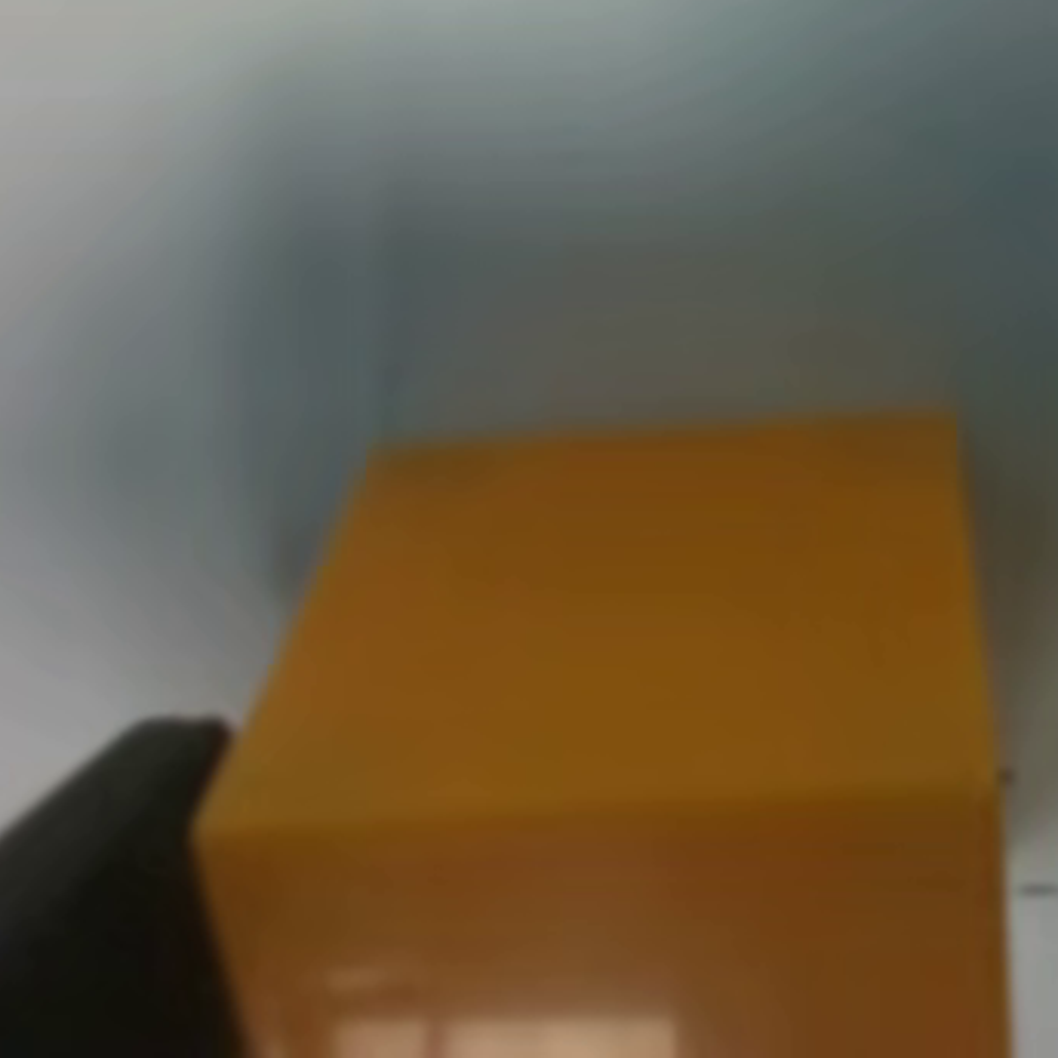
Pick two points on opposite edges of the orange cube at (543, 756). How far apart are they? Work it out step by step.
Physical size: about 4.0 cm
Edges: (222, 774), (993, 733)
Size in the image = sqrt((993 - 222)^2 + (774 - 733)^2) = 772 px
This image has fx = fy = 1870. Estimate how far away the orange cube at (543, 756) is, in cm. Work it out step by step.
Depth = focal length * physical size / size in the image = 1870 * 4.0 / 772 = 9.7 cm
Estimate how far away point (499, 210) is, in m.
0.124
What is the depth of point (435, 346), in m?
0.128
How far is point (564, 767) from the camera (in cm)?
9.5
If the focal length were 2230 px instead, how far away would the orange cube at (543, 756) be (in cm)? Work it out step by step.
Depth = focal length * physical size / size in the image = 2230 * 4.0 / 772 = 11.6 cm
